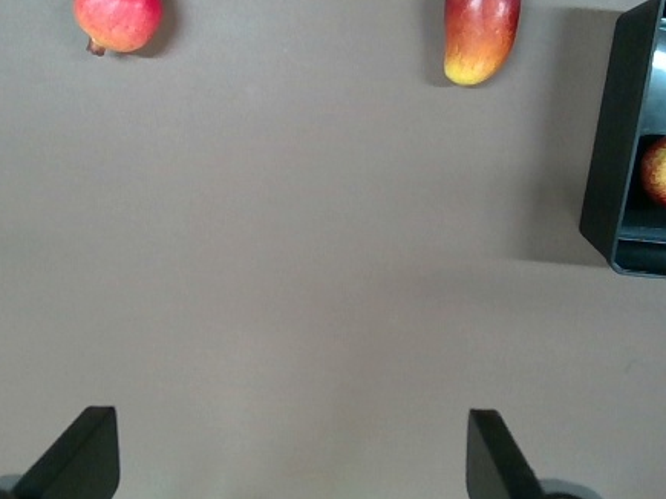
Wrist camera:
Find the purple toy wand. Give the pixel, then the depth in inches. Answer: Not in frame
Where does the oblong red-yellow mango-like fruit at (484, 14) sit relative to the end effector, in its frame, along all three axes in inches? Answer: Right: 5.7 inches; up: 8.1 inches; forward: 14.6 inches
